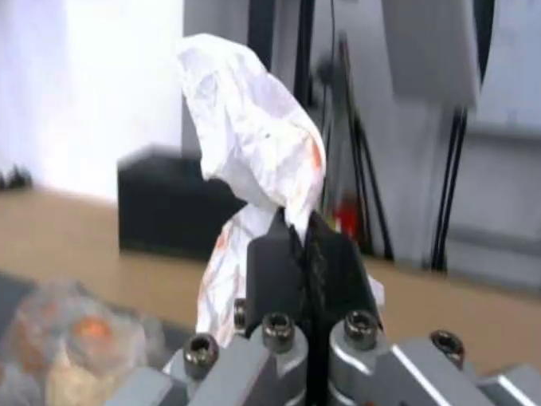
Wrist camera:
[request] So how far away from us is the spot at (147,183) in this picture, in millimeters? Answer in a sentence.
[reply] The spot at (147,183) has a depth from the camera of 515 mm.
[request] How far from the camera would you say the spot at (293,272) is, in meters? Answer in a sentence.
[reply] The spot at (293,272) appears at a camera distance of 0.118 m.
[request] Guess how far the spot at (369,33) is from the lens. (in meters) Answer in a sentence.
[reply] Seen from the camera, the spot at (369,33) lies at a depth of 2.612 m.
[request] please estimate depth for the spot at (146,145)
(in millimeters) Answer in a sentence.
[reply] The camera sees the spot at (146,145) at a depth of 684 mm.
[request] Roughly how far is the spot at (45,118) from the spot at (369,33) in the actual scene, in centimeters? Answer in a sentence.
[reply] From the spot at (45,118) to the spot at (369,33) it is 228.7 cm.
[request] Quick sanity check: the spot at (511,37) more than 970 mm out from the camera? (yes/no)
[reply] Yes
